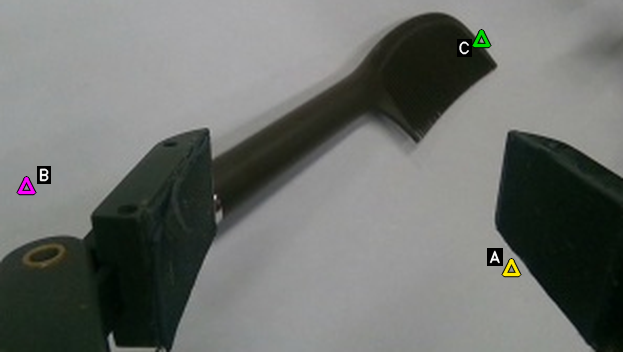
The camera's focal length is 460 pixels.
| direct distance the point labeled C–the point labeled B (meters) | 0.262 |
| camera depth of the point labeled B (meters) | 0.145 |
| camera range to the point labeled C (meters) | 0.287 |
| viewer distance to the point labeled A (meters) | 0.218 |
